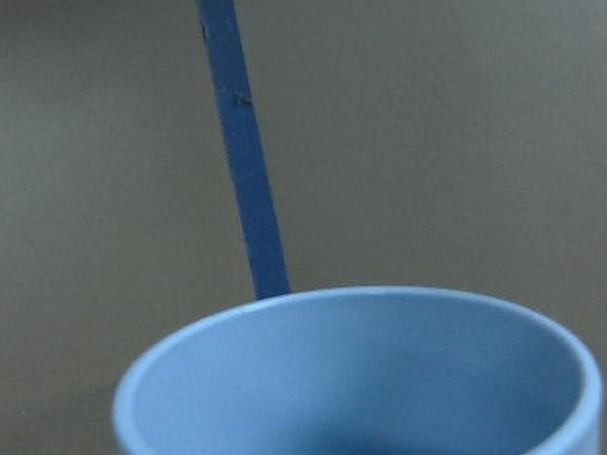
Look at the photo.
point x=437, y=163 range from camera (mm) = 212
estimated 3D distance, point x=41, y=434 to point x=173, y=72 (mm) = 106
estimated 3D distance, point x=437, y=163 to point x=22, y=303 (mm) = 124
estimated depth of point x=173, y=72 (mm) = 202
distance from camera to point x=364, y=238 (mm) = 209
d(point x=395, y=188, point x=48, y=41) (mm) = 106
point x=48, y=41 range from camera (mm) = 198
